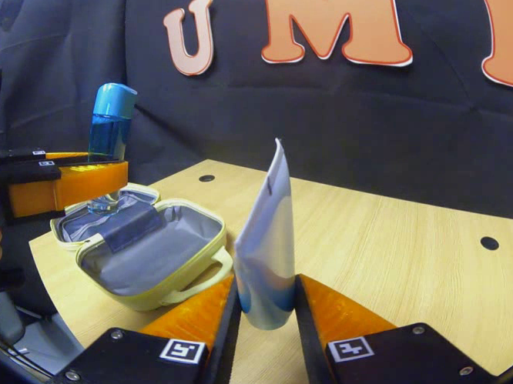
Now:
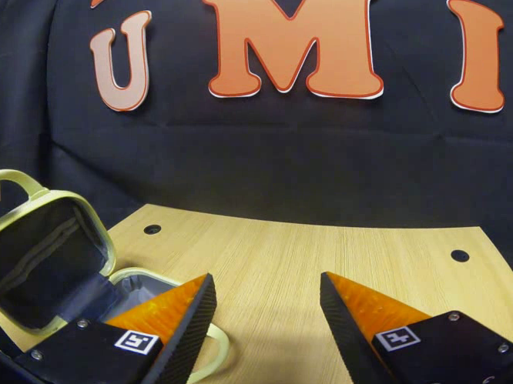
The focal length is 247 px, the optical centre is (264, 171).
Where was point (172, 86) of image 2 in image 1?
[233, 55]
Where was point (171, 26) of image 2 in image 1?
[229, 6]
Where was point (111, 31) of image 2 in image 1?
[181, 10]
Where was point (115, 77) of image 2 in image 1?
[186, 47]
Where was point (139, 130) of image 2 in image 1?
[205, 91]
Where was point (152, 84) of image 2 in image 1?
[216, 52]
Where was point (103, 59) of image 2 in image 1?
[175, 33]
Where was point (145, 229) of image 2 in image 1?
[200, 178]
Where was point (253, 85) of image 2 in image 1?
[298, 52]
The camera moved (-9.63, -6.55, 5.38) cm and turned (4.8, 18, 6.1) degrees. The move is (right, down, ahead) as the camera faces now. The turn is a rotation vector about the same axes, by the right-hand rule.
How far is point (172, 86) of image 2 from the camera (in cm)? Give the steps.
Match in image 1: (233, 55)
Lens distortion: too large to triangulate
Depth by eye ≈ 53.4 cm
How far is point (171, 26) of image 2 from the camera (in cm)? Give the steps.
Match in image 1: (229, 6)
Lens distortion: too large to triangulate
Depth by eye ≈ 47.3 cm
